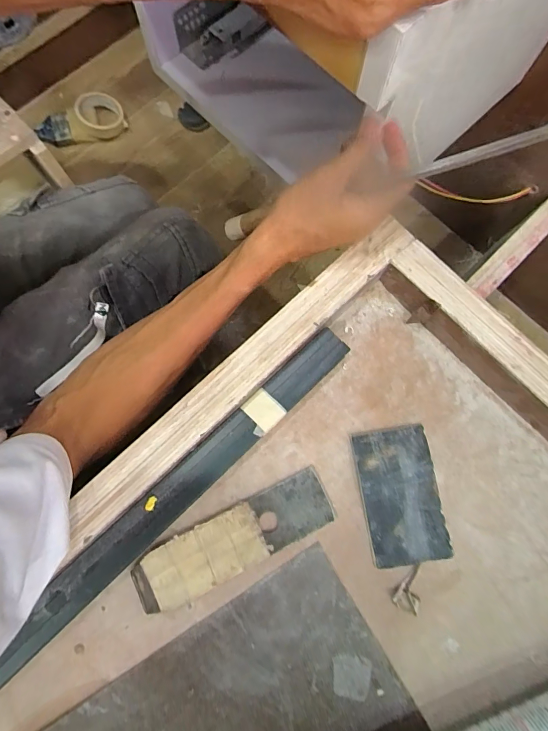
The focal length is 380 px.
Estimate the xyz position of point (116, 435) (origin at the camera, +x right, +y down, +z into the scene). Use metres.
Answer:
(-0.135, 0.060, 0.323)

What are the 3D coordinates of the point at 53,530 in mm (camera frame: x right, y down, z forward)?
(-148, 111, 254)

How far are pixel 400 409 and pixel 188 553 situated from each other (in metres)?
0.228

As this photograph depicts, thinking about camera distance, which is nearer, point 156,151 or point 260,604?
point 260,604

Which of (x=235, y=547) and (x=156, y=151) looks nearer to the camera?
(x=235, y=547)

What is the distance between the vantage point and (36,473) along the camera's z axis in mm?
245

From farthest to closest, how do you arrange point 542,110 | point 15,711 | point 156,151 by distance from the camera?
1. point 156,151
2. point 542,110
3. point 15,711

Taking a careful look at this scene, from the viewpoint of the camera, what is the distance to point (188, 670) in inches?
12.04

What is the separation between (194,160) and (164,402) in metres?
0.672

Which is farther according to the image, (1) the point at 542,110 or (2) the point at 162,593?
(1) the point at 542,110

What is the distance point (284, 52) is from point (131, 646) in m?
0.677

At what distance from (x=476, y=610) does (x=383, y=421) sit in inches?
6.97

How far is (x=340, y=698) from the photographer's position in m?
0.305

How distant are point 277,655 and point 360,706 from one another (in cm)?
7.6

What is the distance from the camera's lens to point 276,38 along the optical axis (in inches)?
19.63

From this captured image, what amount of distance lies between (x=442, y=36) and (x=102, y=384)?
36.1 centimetres

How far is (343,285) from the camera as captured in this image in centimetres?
33.7

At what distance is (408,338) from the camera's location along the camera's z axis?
0.371 meters

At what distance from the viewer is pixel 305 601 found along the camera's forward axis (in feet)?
1.053

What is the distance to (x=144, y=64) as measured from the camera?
860 millimetres

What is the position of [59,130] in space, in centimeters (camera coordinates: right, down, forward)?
(-45.6, -50.1, 80.4)

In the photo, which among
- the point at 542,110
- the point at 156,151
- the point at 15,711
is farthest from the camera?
the point at 156,151

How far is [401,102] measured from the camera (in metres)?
0.286
